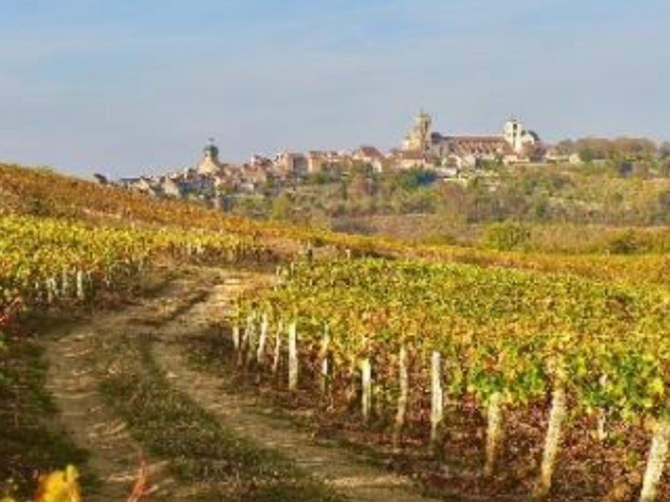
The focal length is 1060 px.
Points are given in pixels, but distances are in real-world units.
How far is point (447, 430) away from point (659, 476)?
8.69 meters

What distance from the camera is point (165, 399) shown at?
26007 millimetres

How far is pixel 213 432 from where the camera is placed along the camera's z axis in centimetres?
2243

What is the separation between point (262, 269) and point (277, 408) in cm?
4027

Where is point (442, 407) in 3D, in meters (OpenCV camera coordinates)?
(2.31, 3.38, 22.83)

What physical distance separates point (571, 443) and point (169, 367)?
14.1 m

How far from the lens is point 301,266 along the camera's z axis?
5785 cm

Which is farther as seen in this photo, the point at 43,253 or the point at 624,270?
the point at 624,270

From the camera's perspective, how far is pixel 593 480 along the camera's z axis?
2008 cm

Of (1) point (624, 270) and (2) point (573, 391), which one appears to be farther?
(1) point (624, 270)

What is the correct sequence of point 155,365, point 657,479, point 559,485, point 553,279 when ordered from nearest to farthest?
point 657,479, point 559,485, point 155,365, point 553,279

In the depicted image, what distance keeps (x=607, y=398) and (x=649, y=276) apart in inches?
2364

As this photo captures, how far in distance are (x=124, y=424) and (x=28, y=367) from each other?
833 cm

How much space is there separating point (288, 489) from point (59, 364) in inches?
597

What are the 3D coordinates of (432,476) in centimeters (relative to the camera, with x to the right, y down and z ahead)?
(188, 438, 2052)

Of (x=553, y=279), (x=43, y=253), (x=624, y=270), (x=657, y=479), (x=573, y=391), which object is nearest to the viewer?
(x=657, y=479)

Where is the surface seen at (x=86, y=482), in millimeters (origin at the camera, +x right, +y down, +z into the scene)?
(-4161, 3876, 17661)

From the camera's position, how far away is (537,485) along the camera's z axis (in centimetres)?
1911

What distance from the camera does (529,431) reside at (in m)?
23.8

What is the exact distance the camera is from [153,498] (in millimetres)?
16990

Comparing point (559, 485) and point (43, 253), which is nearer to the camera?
point (559, 485)

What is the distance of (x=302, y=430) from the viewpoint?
2456cm

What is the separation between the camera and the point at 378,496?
18.6 meters
